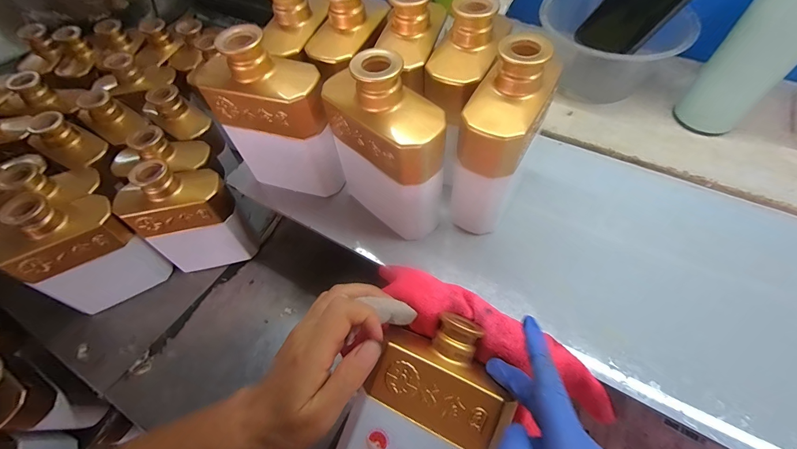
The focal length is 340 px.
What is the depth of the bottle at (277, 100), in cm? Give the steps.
Edge pixels: (224, 30), (333, 195)
Actual size ≈ 19.3 cm
Apparent size = √((333 − 224)² + (195 − 30)²) = 198 px
Distance from the camera = focal length × actual size / apparent size = 340 × 19.3 / 198 = 33.1 cm
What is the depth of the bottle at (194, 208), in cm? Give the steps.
Edge pixels: (136, 164), (250, 259)
Actual size ≈ 18.3 cm
Apparent size = √((250 − 136)² + (259 − 164)²) = 148 px
Distance from the camera = focal length × actual size / apparent size = 340 × 18.3 / 148 = 42.0 cm
